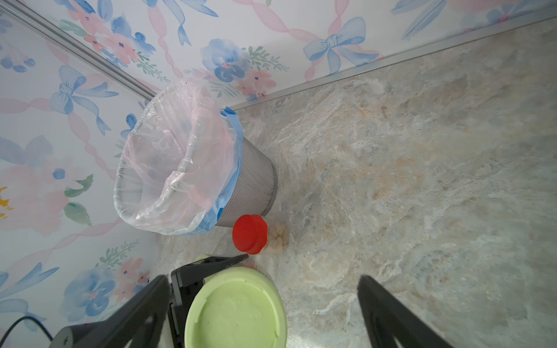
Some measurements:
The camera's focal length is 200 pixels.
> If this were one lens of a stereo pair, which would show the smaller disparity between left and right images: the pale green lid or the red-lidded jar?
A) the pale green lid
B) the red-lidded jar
B
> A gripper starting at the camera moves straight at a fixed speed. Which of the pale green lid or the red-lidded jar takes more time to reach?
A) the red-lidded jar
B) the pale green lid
A
